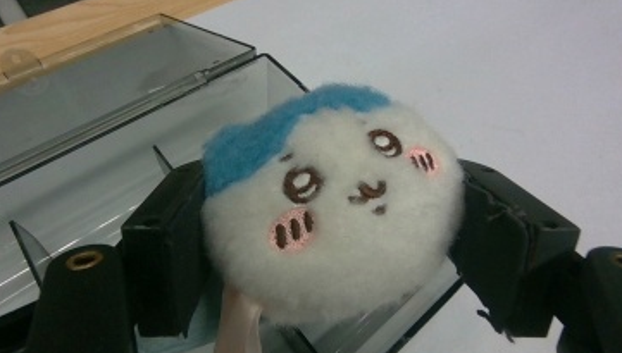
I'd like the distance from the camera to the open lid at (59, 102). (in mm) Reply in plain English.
The distance between the lens and the open lid at (59, 102) is 202 mm.
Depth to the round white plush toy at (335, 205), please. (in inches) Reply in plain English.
In camera coordinates, the round white plush toy at (335, 205) has a depth of 2.6 in.
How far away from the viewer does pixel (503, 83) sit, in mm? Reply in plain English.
The z-distance from the camera to pixel (503, 83) is 242 mm.
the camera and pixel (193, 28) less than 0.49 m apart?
yes
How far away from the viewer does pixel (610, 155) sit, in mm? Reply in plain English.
The distance from the camera to pixel (610, 155) is 215 mm.
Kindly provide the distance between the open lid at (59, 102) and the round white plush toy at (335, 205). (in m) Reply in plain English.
A string stretched from the open lid at (59, 102) to the round white plush toy at (335, 205) would measure 0.205 m.
